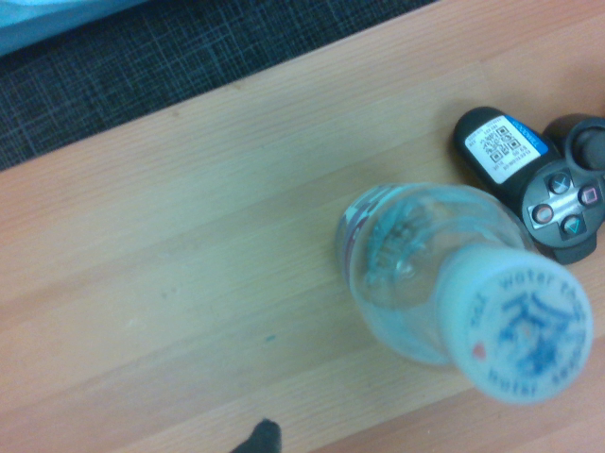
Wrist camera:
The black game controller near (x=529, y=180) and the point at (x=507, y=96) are 7 centimetres apart.
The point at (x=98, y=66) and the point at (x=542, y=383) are 85 centimetres apart.
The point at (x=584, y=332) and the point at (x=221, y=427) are 26 centimetres apart.
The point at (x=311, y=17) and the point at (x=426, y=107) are 57 centimetres apart.
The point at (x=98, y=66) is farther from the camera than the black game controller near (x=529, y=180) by 55 centimetres.
